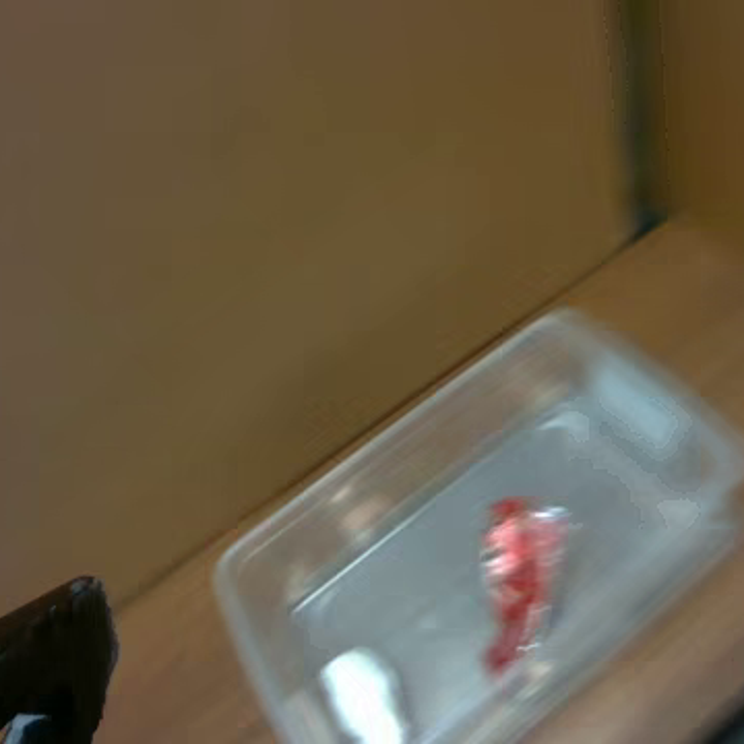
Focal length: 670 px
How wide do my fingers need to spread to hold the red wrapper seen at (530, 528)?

2.0 in

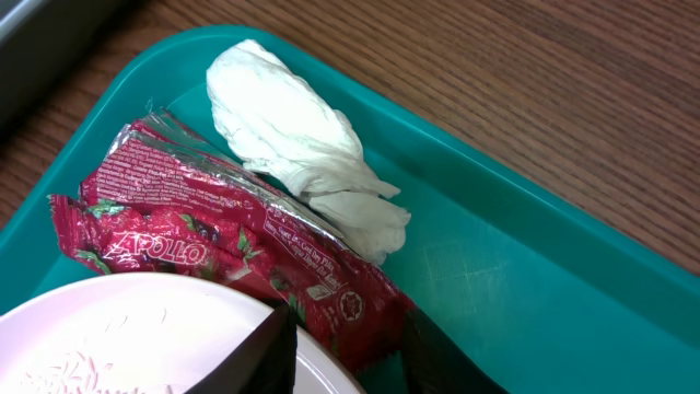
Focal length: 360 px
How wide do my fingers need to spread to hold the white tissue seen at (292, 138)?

1.2 in

